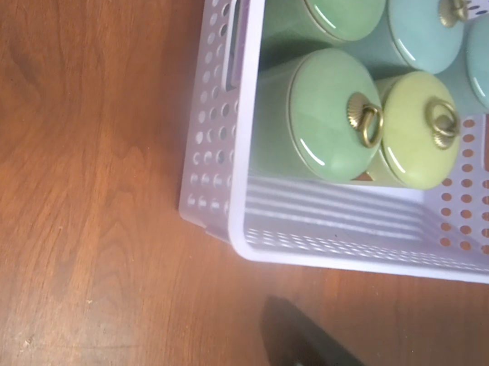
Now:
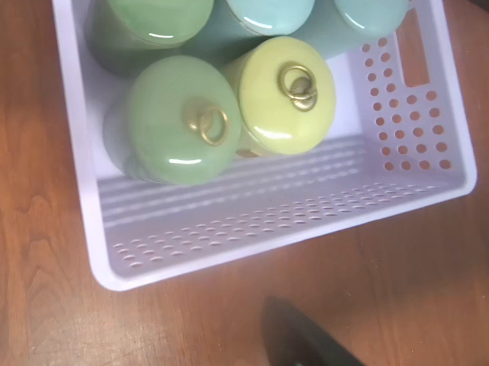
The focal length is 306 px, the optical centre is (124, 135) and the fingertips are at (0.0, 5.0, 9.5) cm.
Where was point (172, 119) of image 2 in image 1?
[336, 107]
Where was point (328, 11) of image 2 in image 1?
[456, 69]
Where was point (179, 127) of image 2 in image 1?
[342, 116]
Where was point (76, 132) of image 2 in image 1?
[245, 87]
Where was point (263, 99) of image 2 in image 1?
[406, 123]
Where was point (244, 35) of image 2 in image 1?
[390, 60]
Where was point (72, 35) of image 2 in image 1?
out of view
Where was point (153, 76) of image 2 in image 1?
[323, 60]
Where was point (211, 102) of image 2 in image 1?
[372, 105]
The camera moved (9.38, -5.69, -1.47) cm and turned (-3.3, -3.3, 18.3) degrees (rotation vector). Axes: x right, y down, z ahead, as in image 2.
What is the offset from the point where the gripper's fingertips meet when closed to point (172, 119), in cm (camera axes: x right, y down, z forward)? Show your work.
Match in image 1: (336, 107)
Lens distortion: small
With the camera's turn undone = (336, 107) rotated by (3.3, 3.3, -18.3) degrees = (342, 16)
Parallax in x = 342 - 172 = 170 px
Pixels from centre = 342 - 124 = 218 px
Depth = (focal length * move right - pixels from centre * move ahead) / parallax = (306 * 9.38 - 218 * (-1.47)) / 170 = (2870.28 - (-320.46)) / 170 = 3190.74 / 170 = 18.8 cm
Right of the camera = (x - centre x) * depth / focal length = (172 - 124) * 18.8 / 306 = 2.9 cm
Down from the camera = (y - centre y) * depth / focal length = (119 - 135) * 18.8 / 306 = -1.0 cm
Offset = (right, down, depth) - fingertips = (2.9, -1.0, 18.8) - (0.0, 5.0, 9.5) = (2.9, -6.0, 9.3) cm
If I closed now, would that point be between the fingertips? no
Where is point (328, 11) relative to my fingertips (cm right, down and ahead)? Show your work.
Match in image 1: (456, 69)
Lens distortion: small
With the camera's turn undone = (456, 69) rotated by (3.3, 3.3, -18.3) degrees = (461, -68)
Parallax in x = 461 - 328 = 133 px
Pixels from centre = 461 - 124 = 337 px
Depth = (focal length * move right - pixels from centre * move ahead) / parallax = (306 * 9.38 - 337 * (-1.47)) / 133 = (2870.28 - (-495.39)) / 133 = 3365.67 / 133 = 25.3 cm
Right of the camera: about 16.9 cm
Down from the camera: about -9.6 cm
Offset = (right, down, depth) - fingertips = (16.9, -9.6, 25.3) - (0.0, 5.0, 9.5) = (16.9, -14.6, 15.8) cm
If I closed now, would that point be between the fingertips? no
